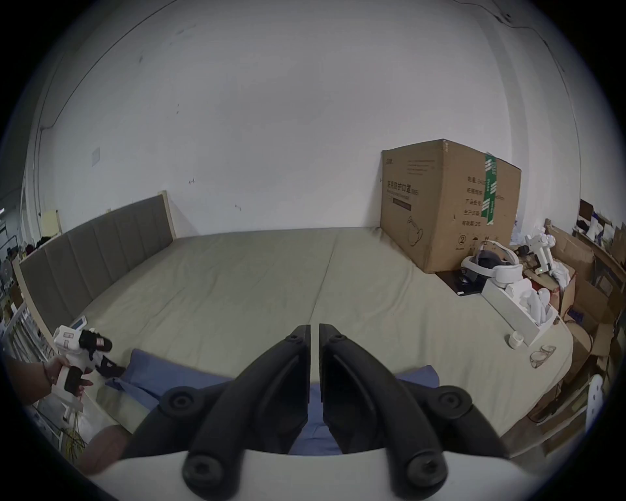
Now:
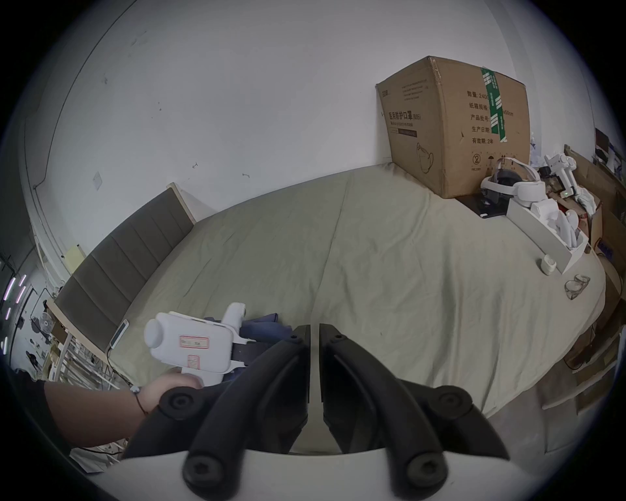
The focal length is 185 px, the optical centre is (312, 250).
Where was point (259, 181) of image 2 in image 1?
[249, 216]
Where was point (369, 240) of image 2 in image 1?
[353, 306]
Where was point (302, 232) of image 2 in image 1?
[287, 284]
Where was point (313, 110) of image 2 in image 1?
[319, 162]
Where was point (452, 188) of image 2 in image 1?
[434, 264]
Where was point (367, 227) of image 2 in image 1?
[351, 292]
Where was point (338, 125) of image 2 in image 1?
[338, 182]
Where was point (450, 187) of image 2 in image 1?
[432, 263]
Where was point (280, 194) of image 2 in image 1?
[267, 236]
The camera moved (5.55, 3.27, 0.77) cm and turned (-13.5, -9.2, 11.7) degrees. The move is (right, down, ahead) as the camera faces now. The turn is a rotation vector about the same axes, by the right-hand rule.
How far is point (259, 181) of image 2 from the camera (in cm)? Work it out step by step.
In image 1: (249, 216)
Lens distortion: small
Without the rotation = (249, 216) rotated by (13.5, 9.2, -11.7) degrees = (268, 182)
Shift in x = 268 - 259 = 9 px, too small to triangulate
Estimated depth: about 112.8 cm
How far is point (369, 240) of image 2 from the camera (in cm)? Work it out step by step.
In image 1: (353, 306)
Lens distortion: small
Without the rotation = (353, 306) rotated by (13.5, 9.2, -11.7) degrees = (390, 250)
Shift in x = 390 - 369 = 21 px
Pixels from centre = 390 - 312 = 78 px
Depth = (focal length * move right - pixels from centre * move ahead) / shift = (185 * 5.55 - 78 * 0.77) / 21 = (1026.75 - 60.06) / 21 = 966.69 / 21 = 46.0 cm
